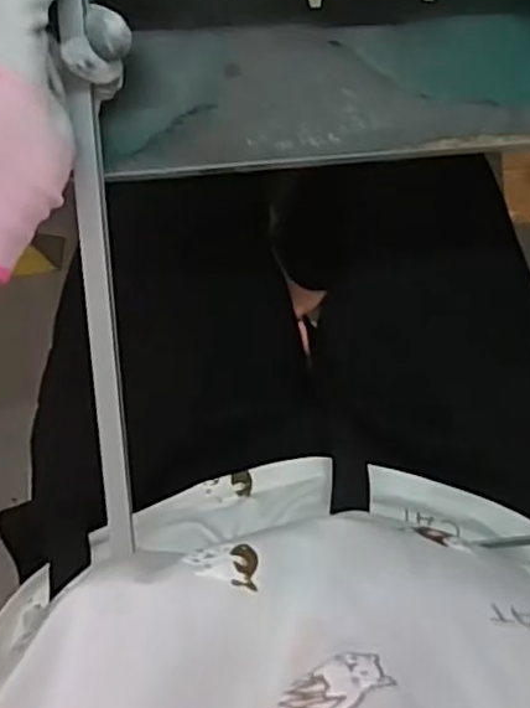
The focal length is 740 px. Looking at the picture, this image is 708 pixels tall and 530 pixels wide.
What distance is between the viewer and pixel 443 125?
1.157 feet

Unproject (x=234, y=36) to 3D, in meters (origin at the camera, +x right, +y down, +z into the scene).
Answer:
(-0.015, -0.156, 0.347)

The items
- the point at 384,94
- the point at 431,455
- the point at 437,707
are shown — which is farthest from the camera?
the point at 431,455

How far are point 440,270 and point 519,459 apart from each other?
0.489ft

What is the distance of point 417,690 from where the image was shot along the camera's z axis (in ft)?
0.793

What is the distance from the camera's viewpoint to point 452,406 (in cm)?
51.0

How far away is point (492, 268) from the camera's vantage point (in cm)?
54.3

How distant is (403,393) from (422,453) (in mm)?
46

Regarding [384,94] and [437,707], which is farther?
[384,94]

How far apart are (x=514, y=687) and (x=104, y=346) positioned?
225 mm

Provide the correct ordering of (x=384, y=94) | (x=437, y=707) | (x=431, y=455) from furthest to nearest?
(x=431, y=455) → (x=384, y=94) → (x=437, y=707)

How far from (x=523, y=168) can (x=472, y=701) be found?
2.511 ft

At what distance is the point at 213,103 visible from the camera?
355 mm

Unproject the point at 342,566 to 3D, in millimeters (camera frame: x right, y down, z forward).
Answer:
(33, 84, 314)

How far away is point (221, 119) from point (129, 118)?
4.4 cm

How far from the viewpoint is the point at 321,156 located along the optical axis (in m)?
0.357

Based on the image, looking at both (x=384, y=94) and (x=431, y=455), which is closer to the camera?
(x=384, y=94)

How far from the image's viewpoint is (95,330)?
0.364m

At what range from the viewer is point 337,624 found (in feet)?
0.916

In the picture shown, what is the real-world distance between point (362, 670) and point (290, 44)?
0.898 feet

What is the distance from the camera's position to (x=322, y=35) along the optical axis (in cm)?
35.1

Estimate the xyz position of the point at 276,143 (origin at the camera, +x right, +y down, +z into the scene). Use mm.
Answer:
(6, -105, 355)
